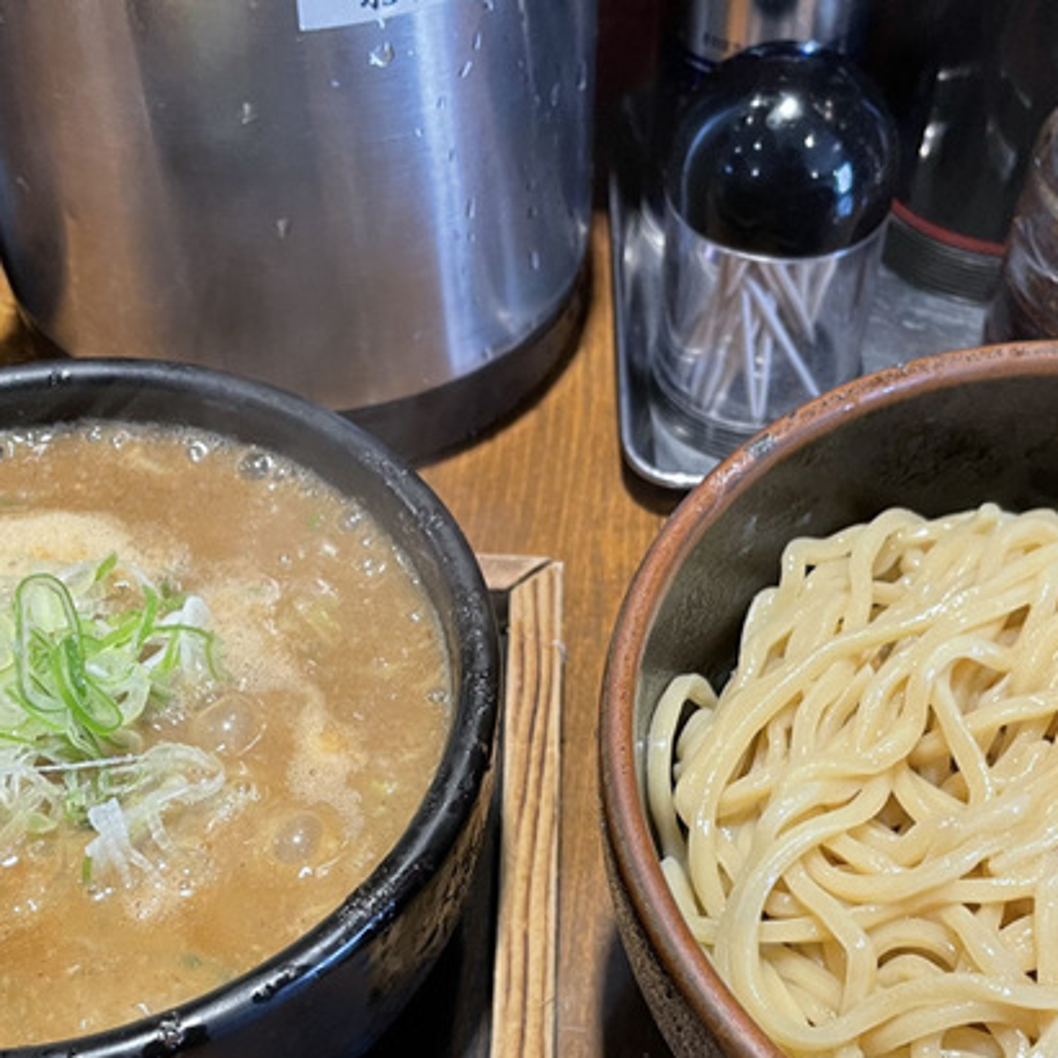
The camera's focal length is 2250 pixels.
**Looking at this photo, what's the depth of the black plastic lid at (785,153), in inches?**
I'd say 19.0 inches.

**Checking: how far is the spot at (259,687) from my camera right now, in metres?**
0.415 metres from the camera.

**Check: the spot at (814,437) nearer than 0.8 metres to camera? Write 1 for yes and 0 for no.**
1

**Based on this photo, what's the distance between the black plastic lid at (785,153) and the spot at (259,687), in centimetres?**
Somewhere around 17.2 centimetres.

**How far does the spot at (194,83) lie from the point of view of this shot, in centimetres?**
Depth: 43.6 centimetres.

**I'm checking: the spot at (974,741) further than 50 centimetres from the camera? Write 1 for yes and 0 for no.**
0

